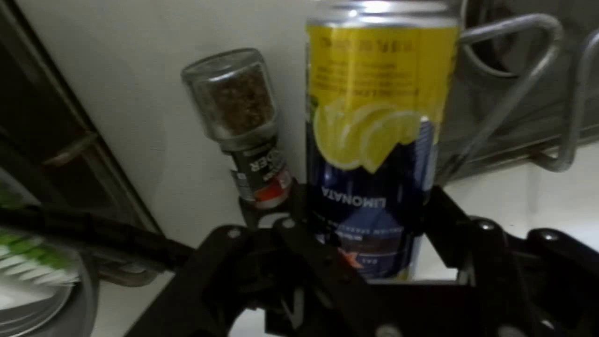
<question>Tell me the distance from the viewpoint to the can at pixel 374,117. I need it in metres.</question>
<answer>Roughly 0.120 metres.</answer>
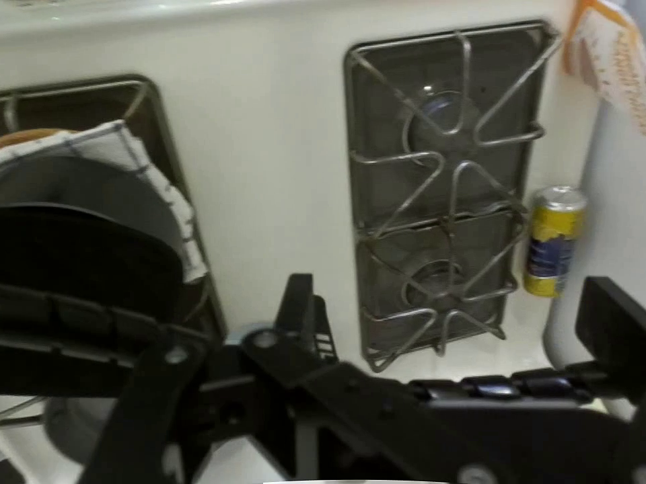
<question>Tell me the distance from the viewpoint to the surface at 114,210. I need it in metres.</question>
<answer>Roughly 0.354 metres.</answer>
